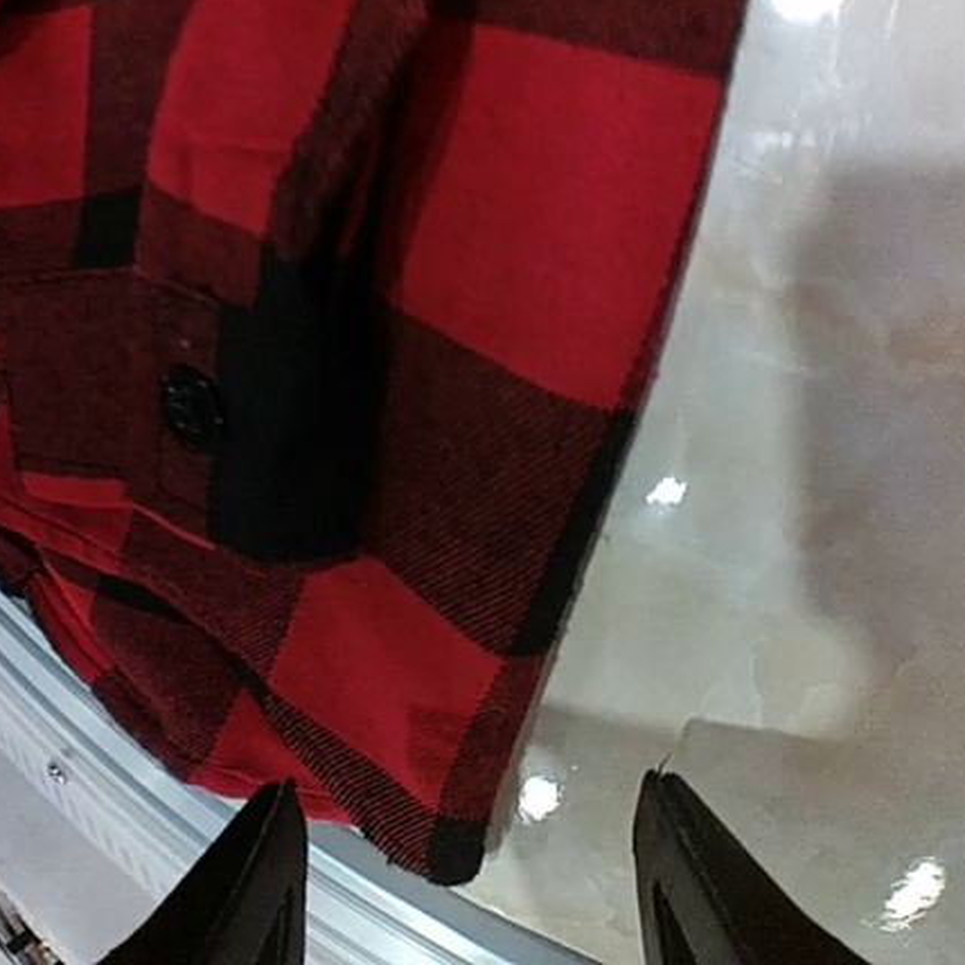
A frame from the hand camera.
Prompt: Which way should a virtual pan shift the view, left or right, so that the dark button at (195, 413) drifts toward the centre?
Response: left

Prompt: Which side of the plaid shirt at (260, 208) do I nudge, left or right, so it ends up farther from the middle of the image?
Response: right

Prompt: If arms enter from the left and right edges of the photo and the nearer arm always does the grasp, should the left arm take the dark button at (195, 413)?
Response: yes

